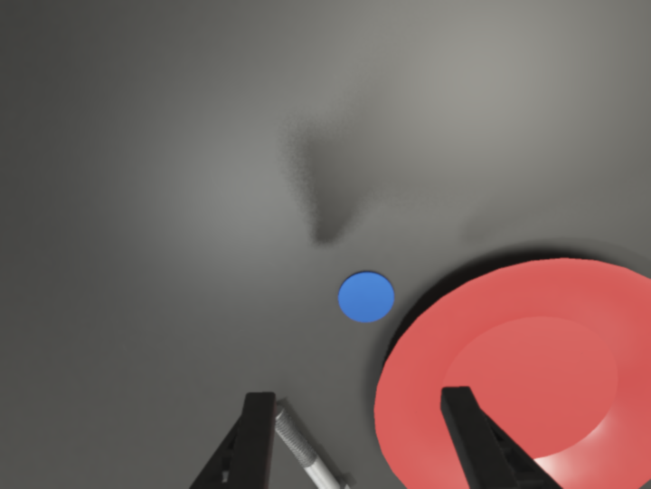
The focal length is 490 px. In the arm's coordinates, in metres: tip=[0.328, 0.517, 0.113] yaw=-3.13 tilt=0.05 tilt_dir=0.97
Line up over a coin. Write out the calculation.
Coin: pixel (365, 296)
Going straight down, the gripper lands at: (348, 280)
Error right in the image ≈ 0.008 m
Error up in the image ≈ -0.008 m
Image right, in the arm's axes = (cos(yaw), sin(yaw)) = (cos(-3.13), sin(-3.13)) = (-1.000, -0.012)
Image up, in the arm's axes = (-sin(yaw), cos(yaw)) = (0.012, -1.000)
Move = error right * image right + error up * image up = 0.008 * (-1.000, -0.012) + (-0.008) * (0.012, -1.000) = (-0.008, 0.008) m
New position = tip + move = (0.328, 0.517) + (-0.008, 0.008) = (0.320, 0.525) m
Length of the move = sqrt((-0.008)^2 + 0.008^2) = 0.011 m
Lined up to begin with (within 0.02 m)? 0.011 < 0.02, so yes
